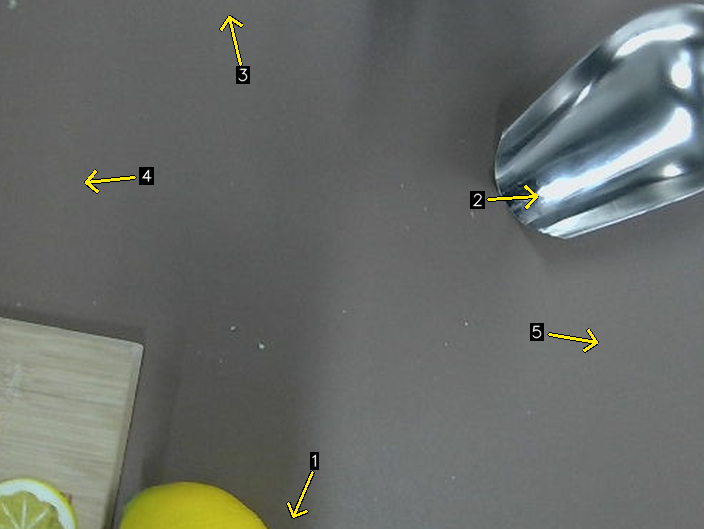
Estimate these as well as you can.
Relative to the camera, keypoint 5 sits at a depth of 383 mm.
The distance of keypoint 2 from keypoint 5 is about 93 mm.
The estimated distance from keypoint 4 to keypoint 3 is 130 mm.
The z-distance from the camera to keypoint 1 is 388 mm.
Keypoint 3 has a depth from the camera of 391 mm.
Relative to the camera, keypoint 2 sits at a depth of 372 mm.
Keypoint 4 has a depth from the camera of 393 mm.
